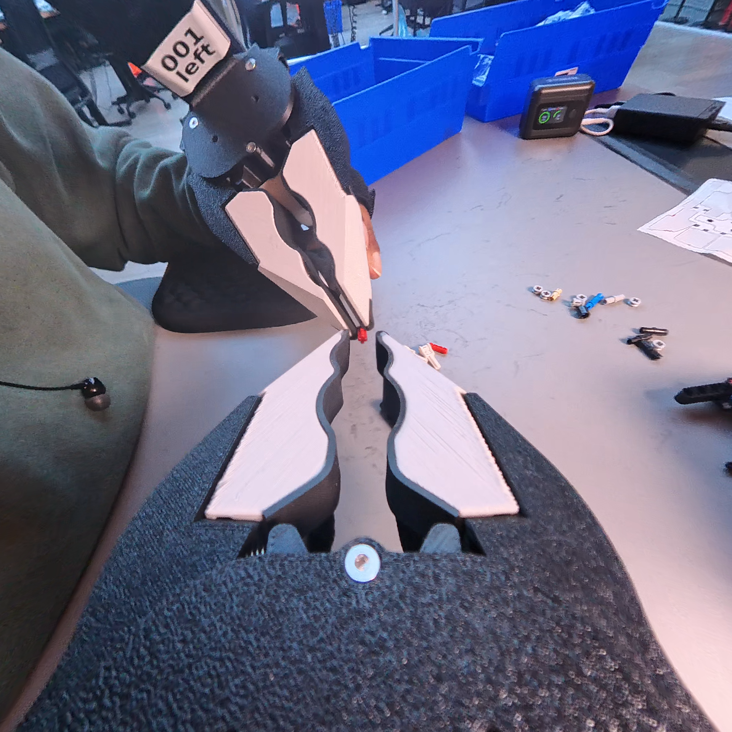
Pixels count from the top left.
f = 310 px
> From this vantage point, how far off is point (x=666, y=129)? Roughly is fine. Use a full sentence.
Along the camera's viewing axis, point (x=666, y=129) is 40 centimetres out.
> Estimate depth: point (x=70, y=69). Roughly is fine. Use a full sentence.
Looking through the camera, point (x=70, y=69) is about 245 centimetres away.
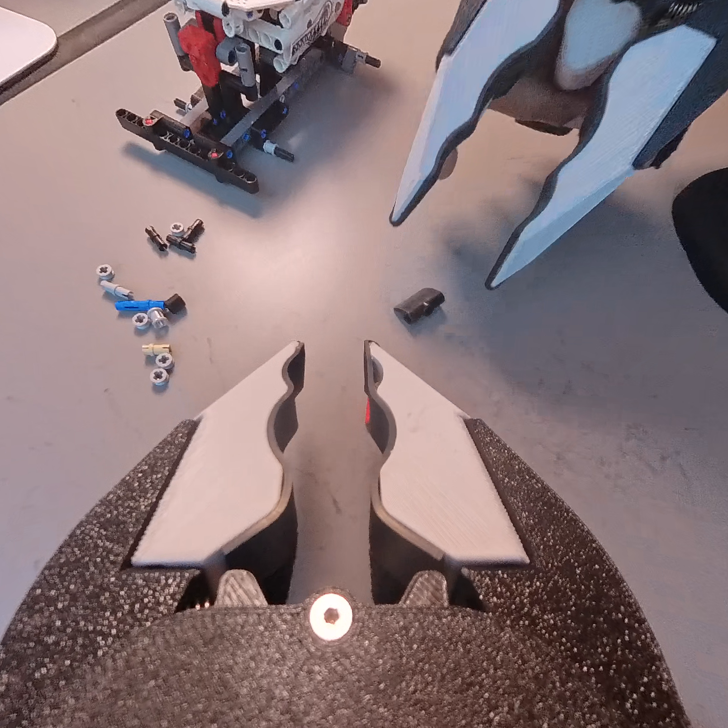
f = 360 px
> From this vantage point, how far off is point (x=113, y=36)? Roughly is fine. Use a full sentence.
Along the camera's viewing axis, point (x=113, y=36) is 28 centimetres out.
> Estimate depth: point (x=672, y=664). Roughly is fine. Use a full sentence.
Looking through the camera, point (x=672, y=664) is about 14 centimetres away.
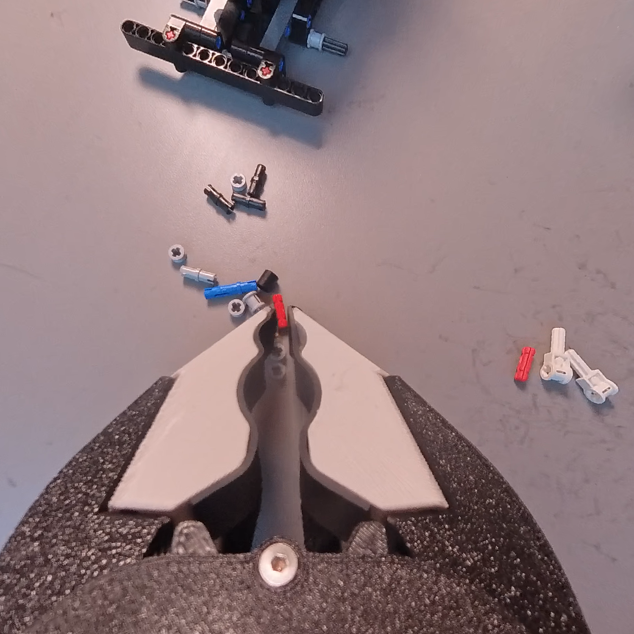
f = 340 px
> From this vantage point, how far off is point (x=448, y=365)? Roughly is fine. Use a full sentence.
Along the camera's viewing axis, point (x=448, y=365) is 15 centimetres out.
> Estimate depth: point (x=105, y=446). Roughly is fine. Use a full sentence.
Looking through the camera, point (x=105, y=446) is about 7 centimetres away.
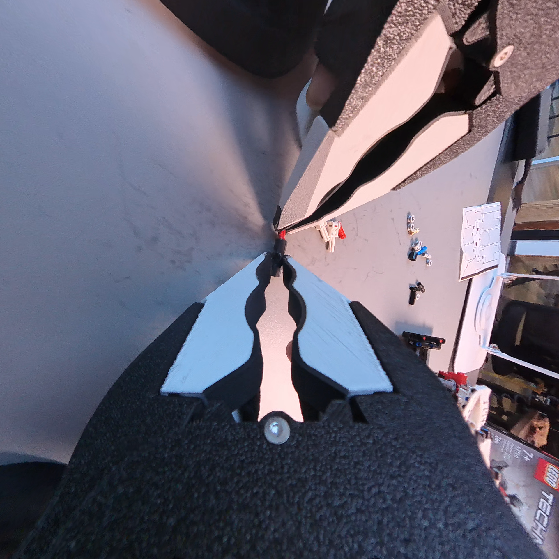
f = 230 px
> From this vantage point, how far off is point (x=3, y=163)? Roughly is fine. Use a full sentence.
Along the camera's viewing axis, point (x=3, y=163) is 9 centimetres out.
> Estimate depth: point (x=336, y=358). Roughly is fine. Use a full sentence.
Looking through the camera, point (x=336, y=358) is about 7 centimetres away.
